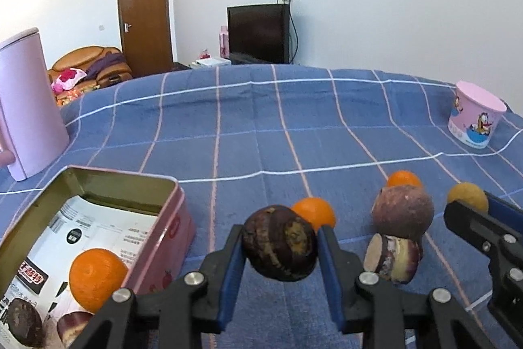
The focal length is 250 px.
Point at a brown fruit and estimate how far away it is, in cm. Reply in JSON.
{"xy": [278, 242], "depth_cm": 10.2}
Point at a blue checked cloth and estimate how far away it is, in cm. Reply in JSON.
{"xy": [247, 138], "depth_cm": 30.5}
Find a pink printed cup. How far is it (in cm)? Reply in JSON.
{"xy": [476, 112], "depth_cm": 28.8}
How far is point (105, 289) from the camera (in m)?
0.107
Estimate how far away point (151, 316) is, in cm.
6.2
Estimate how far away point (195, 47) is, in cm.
295.2
